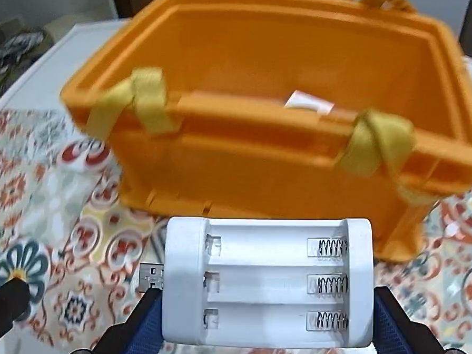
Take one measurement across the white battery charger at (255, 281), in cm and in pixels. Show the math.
True span ≈ 4.5 cm
Edges: (255, 347), (256, 220)
Span in the image = √((256 − 255)² + (347 − 220)²) = 127 px
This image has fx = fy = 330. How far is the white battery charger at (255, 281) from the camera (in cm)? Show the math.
Depth = focal length × true span ÷ span in the image = 330 × 4.5 ÷ 127 = 11.7 cm
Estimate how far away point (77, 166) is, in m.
0.343
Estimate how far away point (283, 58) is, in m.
0.315
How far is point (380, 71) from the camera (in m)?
0.298
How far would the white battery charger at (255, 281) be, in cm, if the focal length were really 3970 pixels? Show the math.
Depth = focal length × true span ÷ span in the image = 3970 × 4.5 ÷ 127 = 140.7 cm
